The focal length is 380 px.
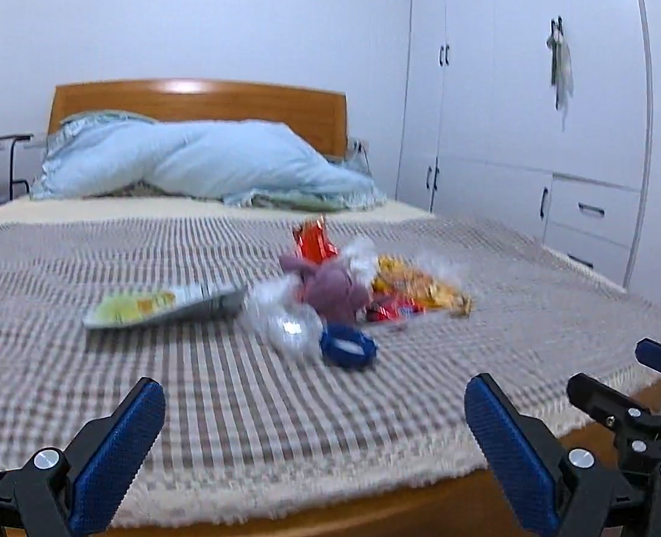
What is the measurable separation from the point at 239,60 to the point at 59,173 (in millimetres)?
1237

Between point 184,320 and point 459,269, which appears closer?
point 184,320

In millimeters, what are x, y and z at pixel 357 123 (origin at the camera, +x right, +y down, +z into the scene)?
(184, -940, 2306)

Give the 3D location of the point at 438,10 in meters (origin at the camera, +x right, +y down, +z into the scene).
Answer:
(0.701, -1.630, 1.891)

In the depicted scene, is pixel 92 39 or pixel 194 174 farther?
pixel 92 39

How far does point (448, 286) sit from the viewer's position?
21.31 inches

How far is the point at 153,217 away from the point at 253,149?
1.586 ft

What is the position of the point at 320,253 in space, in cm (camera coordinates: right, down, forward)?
(-1.5, -2.3, 57.1)

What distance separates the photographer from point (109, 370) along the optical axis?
261 mm

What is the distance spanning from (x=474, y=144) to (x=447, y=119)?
298 millimetres

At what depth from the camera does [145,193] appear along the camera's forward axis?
140.1 centimetres

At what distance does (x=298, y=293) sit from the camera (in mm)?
410

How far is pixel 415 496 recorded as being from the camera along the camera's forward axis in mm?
222

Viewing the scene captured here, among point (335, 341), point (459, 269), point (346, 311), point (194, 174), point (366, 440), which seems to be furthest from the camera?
point (194, 174)

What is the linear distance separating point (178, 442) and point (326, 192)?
1179 millimetres

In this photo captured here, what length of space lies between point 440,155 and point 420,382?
1972 mm

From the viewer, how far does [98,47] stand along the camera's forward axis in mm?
1597

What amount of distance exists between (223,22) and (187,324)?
85.85 inches

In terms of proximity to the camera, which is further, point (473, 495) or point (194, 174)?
point (194, 174)

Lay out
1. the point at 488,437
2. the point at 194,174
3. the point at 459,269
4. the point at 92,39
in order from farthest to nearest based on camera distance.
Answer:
the point at 92,39 → the point at 194,174 → the point at 459,269 → the point at 488,437

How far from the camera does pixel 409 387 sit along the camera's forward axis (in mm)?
302

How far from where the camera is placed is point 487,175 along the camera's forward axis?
5.599ft

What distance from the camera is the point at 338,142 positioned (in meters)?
2.21
